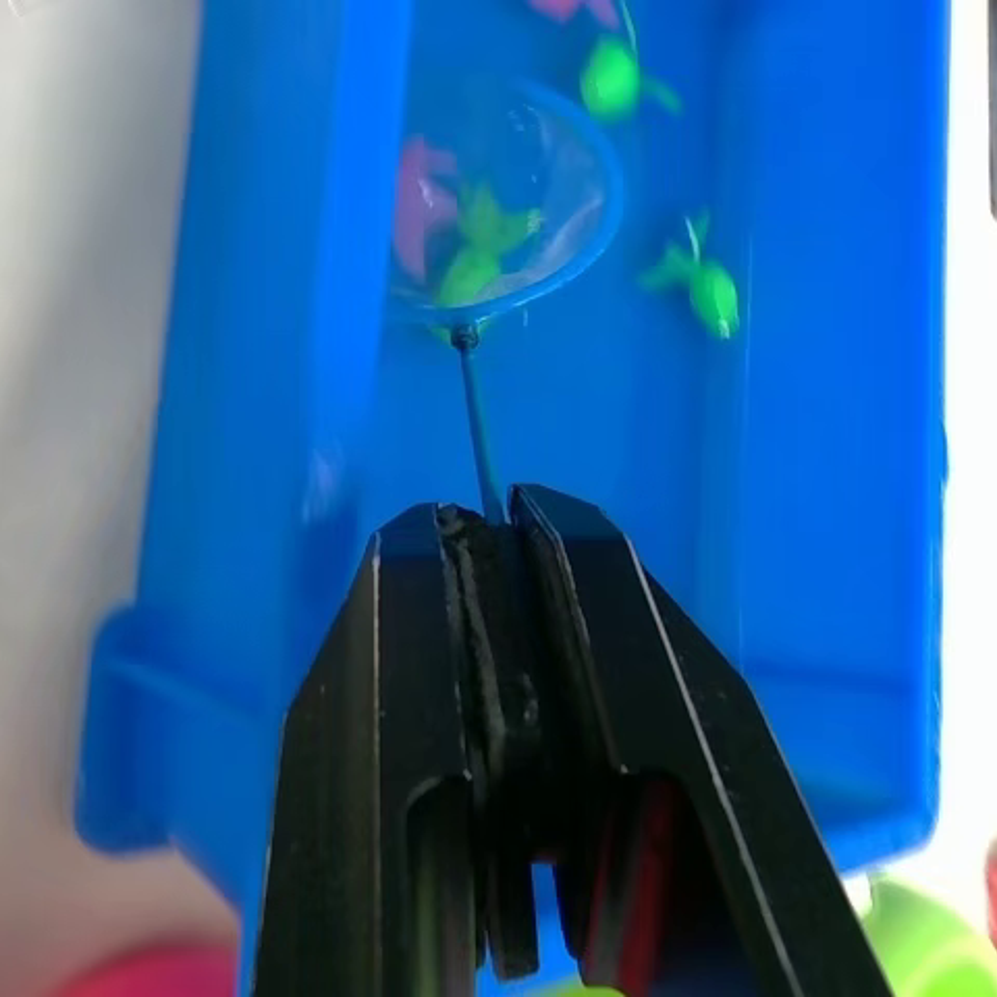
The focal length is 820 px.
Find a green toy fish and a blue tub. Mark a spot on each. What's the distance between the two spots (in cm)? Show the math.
Green toy fish: pixel (688, 271), depth ≈ 24.5 cm
Blue tub: pixel (767, 466), depth ≈ 23.9 cm
Offset in the image plane ≈ 6.3 cm
Depth offset = 24.5 - 23.9 = 0.6 cm
Distance = √(offset in the image plane² + depth offset²) = √(6.3² + 0.6²) = 6.3 cm
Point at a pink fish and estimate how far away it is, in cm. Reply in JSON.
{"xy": [426, 206], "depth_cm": 18.1}
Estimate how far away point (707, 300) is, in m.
0.24
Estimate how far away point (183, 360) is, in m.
0.15
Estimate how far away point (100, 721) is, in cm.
14.3
